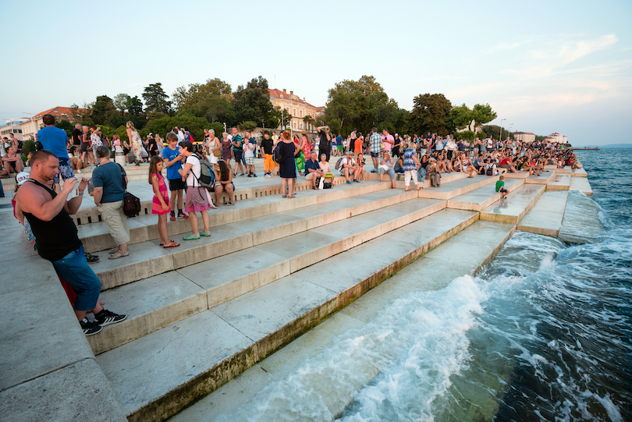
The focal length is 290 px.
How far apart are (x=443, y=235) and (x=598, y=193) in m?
19.4

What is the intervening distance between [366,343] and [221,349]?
1.68 metres

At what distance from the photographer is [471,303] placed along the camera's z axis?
182 inches

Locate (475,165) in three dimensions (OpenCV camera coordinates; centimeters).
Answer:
(925, -262, 1706)

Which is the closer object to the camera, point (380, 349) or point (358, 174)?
point (380, 349)

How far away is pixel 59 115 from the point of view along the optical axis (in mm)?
67375

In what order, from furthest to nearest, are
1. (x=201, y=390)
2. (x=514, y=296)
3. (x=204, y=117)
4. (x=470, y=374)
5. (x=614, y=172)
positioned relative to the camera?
1. (x=204, y=117)
2. (x=614, y=172)
3. (x=514, y=296)
4. (x=470, y=374)
5. (x=201, y=390)

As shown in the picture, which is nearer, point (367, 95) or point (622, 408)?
point (622, 408)

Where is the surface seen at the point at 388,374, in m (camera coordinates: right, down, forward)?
(0.78, 1.75, 3.17)

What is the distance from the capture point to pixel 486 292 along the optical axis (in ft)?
16.7

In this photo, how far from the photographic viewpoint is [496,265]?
249 inches

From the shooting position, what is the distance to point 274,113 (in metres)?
60.9

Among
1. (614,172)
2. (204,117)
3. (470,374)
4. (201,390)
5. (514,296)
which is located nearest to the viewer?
(201,390)

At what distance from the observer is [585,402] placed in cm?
313

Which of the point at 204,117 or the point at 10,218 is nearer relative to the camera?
the point at 10,218

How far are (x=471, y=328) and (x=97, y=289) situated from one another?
4633 mm

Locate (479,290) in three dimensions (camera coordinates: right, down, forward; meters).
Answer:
(2.83, 1.38, 5.10)

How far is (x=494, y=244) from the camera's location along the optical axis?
7.14 m

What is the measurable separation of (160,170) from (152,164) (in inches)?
5.6

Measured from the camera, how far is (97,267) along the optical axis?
4.00m

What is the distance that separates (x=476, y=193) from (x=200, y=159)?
11.0 m

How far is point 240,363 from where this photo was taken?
10.1 feet

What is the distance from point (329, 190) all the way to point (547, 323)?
6.44 metres
